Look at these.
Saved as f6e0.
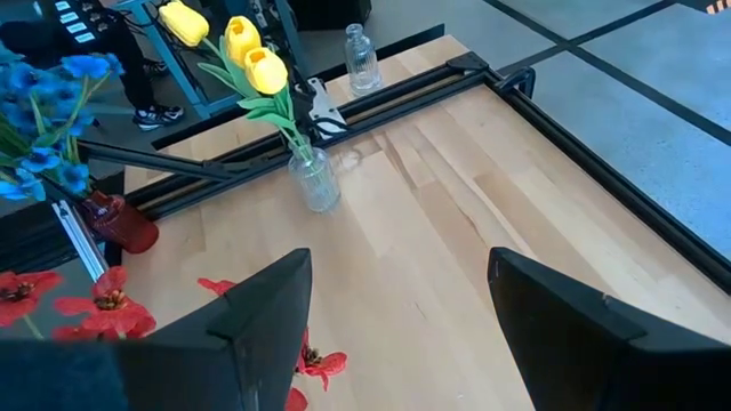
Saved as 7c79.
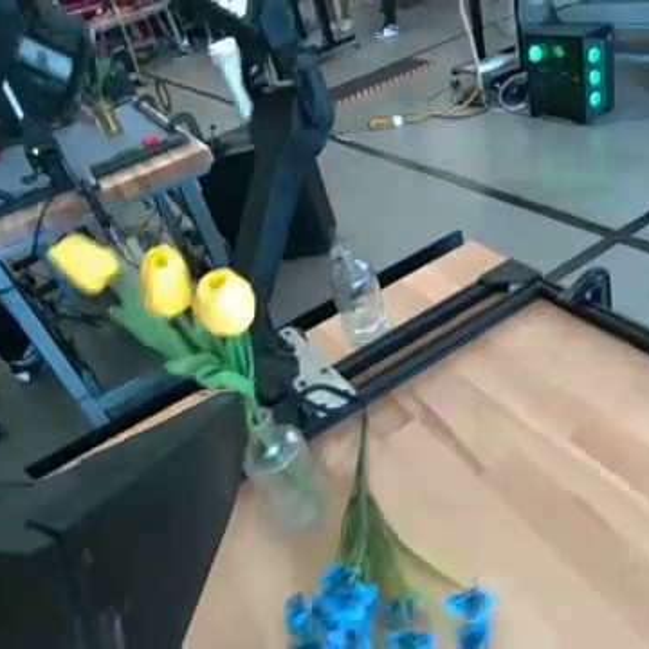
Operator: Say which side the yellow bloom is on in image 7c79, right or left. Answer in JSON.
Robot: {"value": "left"}
